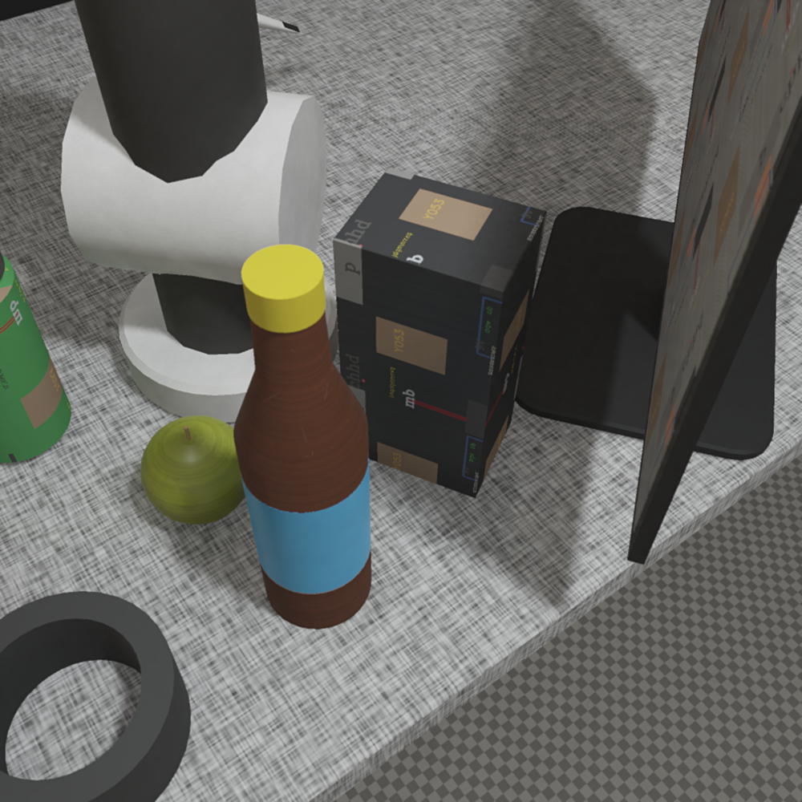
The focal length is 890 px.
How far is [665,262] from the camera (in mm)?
669

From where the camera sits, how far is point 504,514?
53.5 centimetres

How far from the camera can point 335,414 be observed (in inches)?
14.66

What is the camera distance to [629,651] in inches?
49.54

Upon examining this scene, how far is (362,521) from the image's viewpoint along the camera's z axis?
43.3cm

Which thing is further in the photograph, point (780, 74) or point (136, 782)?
point (136, 782)

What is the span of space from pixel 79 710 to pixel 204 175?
0.282 m

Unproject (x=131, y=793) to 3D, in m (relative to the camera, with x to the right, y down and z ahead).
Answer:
(-0.121, 0.177, 0.403)

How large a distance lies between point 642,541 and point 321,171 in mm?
293

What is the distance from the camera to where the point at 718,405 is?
1.900ft

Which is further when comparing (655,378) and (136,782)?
(655,378)

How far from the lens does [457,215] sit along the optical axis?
0.446m

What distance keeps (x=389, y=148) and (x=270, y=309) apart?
49.1 cm

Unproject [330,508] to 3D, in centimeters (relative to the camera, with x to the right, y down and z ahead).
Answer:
(-3.2, 4.8, 40.0)

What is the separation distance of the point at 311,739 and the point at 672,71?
28.04 inches

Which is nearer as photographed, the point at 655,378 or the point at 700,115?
the point at 655,378

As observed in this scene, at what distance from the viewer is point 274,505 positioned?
1.302ft
